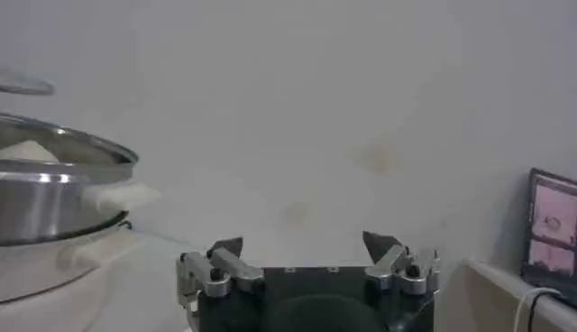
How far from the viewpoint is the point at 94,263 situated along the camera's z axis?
28.7cm

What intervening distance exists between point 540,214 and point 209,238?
2.458 ft

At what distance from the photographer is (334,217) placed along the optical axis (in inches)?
26.78

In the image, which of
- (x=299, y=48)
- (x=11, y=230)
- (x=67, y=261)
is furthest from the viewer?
(x=299, y=48)

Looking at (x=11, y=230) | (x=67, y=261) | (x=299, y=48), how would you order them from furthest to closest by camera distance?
1. (x=299, y=48)
2. (x=67, y=261)
3. (x=11, y=230)

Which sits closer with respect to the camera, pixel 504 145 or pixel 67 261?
pixel 67 261

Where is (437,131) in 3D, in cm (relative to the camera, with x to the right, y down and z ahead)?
(33.1, -8.7, 65.9)

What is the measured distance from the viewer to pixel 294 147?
2.171 feet

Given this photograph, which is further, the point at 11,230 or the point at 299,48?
the point at 299,48

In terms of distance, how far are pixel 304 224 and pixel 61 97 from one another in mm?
619

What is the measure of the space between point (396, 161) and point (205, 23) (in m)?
0.520

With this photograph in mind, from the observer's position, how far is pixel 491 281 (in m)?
0.596

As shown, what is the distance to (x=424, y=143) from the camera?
0.662 m

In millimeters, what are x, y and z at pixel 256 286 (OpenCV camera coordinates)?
(-15, 50, 125)

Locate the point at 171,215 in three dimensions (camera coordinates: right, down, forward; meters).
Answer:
(-0.275, 0.104, 0.679)

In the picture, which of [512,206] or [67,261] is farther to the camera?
[512,206]

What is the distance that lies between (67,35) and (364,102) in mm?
673

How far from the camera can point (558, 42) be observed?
63.7 cm

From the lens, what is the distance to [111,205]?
11.31 inches

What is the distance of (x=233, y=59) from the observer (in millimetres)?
640

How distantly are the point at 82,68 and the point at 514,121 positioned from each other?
3.213 ft

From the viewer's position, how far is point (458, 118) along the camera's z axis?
25.81 inches

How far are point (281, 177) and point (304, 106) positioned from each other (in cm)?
16.6
